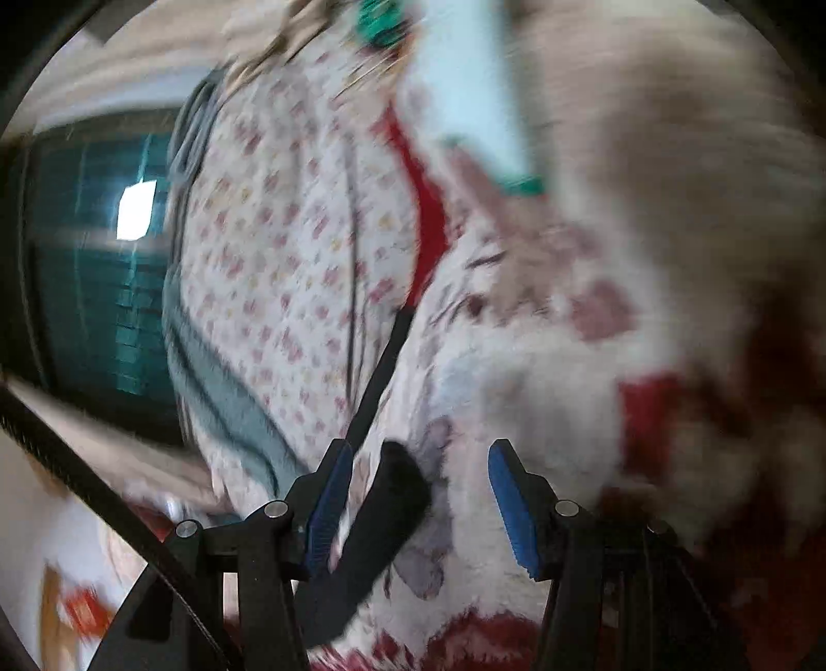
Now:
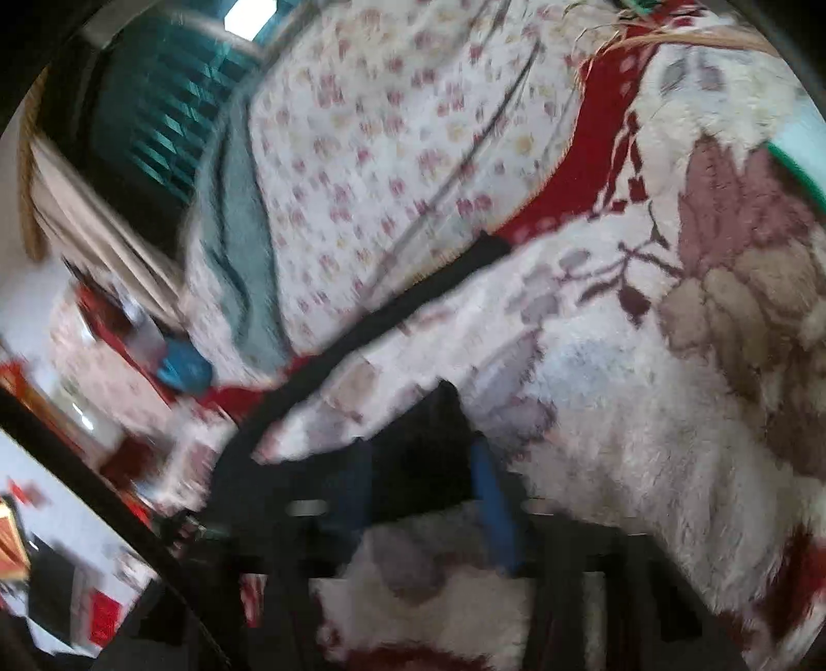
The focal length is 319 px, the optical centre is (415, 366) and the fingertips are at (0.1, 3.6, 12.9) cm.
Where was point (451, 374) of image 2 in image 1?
[401, 432]
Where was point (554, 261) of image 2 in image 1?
[433, 308]
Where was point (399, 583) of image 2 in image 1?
[422, 590]
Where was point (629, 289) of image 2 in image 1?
[472, 299]
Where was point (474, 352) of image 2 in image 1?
[408, 409]
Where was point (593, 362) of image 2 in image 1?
[460, 369]
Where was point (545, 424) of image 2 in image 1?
[447, 432]
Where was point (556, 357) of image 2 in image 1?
[440, 382]
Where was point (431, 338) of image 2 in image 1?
[387, 415]
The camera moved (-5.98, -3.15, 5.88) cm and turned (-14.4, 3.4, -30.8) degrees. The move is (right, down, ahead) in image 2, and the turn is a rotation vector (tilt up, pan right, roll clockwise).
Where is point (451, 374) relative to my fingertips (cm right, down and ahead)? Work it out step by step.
In image 1: (401, 432)
Lens distortion: small
Corrected for the turn = (401, 432) rotated by (14.4, -3.4, 30.8) degrees = (373, 334)
Shift in x = 373 - 451 = -78 px
Pixels from centre = 373 - 415 = -42 px
Depth = (focal length * move right - pixels from centre * move ahead) / shift = (319 * (-5.98) - (-42) * 5.88) / (-78) = (-1907.62 - (-246.96)) / (-78) = -1660.66 / (-78) = 21.3 cm
Right of the camera = (x - centre x) * depth / focal length = (451 - 415) * 21.3 / 319 = 2.4 cm
Down from the camera = (y - centre y) * depth / focal length = (374 - 366) * 21.3 / 319 = 0.5 cm
Offset = (right, down, depth) - fingertips = (2.4, 0.5, 21.3) - (0.1, 3.6, 12.9) = (2.3, -3.1, 8.4) cm
Between the fingers? no
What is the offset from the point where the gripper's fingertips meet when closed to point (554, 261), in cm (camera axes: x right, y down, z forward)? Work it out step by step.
In image 1: (433, 308)
Lens distortion: too large to triangulate
Depth by eye ~ 21.7 cm
Right of the camera ~ 10.6 cm
Down from the camera ~ -8.0 cm
Offset = (right, down, depth) - fingertips = (10.6, -8.0, 21.7) - (0.1, 3.6, 12.9) = (10.5, -11.6, 8.8) cm
Between the fingers? no
